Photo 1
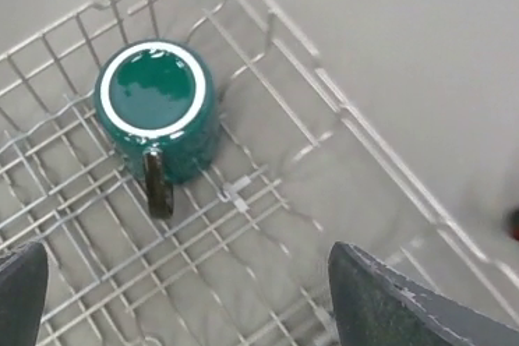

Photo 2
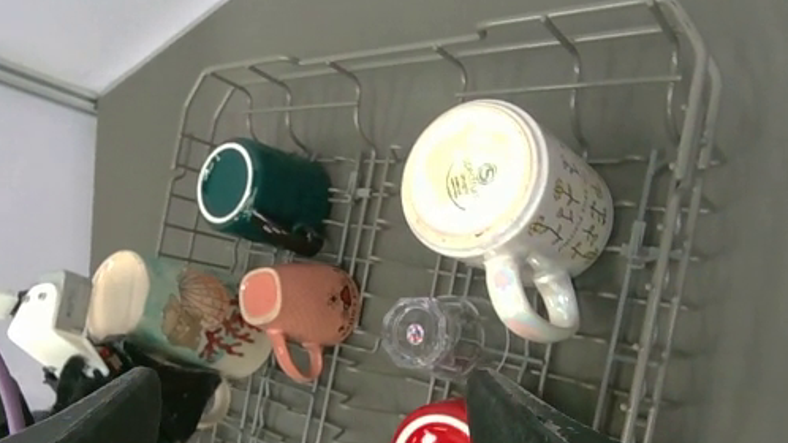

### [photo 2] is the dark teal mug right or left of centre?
left

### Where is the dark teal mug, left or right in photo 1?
left

